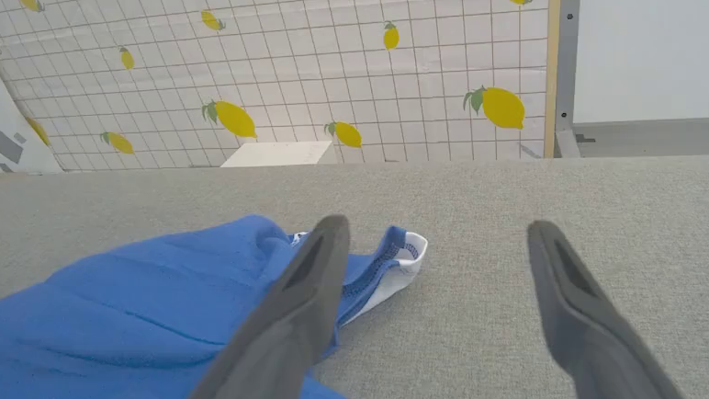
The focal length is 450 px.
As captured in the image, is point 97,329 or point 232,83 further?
point 232,83

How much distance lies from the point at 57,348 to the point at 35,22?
111.1cm

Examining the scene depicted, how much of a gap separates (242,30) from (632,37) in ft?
2.584

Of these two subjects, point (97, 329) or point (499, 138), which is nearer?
point (97, 329)

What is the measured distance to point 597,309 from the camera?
7.4cm

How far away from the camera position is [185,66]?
40.19 inches

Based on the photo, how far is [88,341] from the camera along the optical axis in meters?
0.221

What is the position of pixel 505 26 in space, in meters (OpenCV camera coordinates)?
(0.267, -0.308, 0.768)

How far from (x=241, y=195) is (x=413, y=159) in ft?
1.954

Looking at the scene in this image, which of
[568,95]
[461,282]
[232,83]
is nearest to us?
[461,282]

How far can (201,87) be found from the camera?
3.414ft

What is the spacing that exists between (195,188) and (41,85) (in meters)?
0.953

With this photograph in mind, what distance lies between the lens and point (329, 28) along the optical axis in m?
0.875

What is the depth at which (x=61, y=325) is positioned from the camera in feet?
0.745

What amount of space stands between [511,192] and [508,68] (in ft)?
1.770

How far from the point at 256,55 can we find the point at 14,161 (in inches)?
34.47

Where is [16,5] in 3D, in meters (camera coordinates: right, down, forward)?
(-0.724, -0.418, 1.053)

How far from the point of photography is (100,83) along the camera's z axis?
3.663ft

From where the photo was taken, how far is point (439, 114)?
0.903 metres

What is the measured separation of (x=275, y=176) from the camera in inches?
17.98

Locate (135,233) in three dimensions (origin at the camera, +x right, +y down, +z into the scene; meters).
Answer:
(-0.179, 0.028, 0.404)

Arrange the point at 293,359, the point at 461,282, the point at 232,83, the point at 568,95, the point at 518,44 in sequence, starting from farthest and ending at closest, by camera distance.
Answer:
1. the point at 232,83
2. the point at 568,95
3. the point at 518,44
4. the point at 461,282
5. the point at 293,359

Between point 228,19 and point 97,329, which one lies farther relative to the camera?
point 228,19
